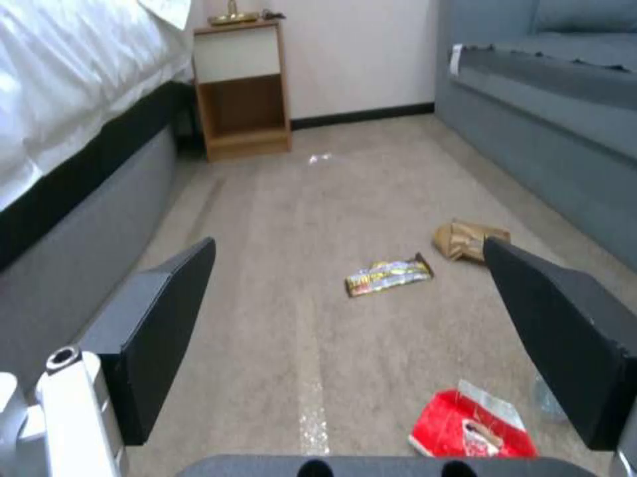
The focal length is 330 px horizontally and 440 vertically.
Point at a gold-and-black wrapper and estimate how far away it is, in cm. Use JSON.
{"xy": [387, 275], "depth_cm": 76.3}
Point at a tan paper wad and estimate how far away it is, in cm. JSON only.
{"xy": [467, 240], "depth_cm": 78.2}
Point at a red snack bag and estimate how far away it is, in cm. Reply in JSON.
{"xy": [472, 430], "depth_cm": 43.2}
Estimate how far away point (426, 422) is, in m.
0.465
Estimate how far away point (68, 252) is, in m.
0.686
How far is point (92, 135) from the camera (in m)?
0.735
